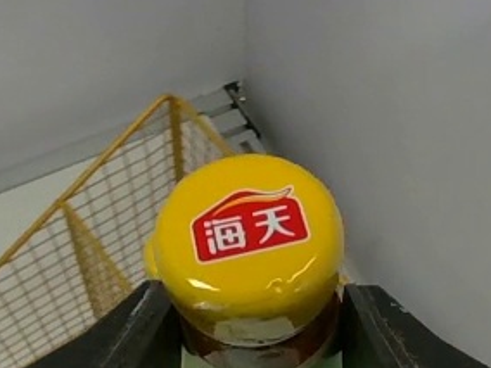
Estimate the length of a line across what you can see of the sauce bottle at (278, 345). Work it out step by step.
Actual size: about 2.3 cm
Edge pixels: (184, 349), (340, 343)
Size in pixels = sqrt((340 - 184)^2 + (349 - 343)^2) = 156 px
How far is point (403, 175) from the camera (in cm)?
50.2
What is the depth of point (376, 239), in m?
0.573
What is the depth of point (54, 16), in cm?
53.3
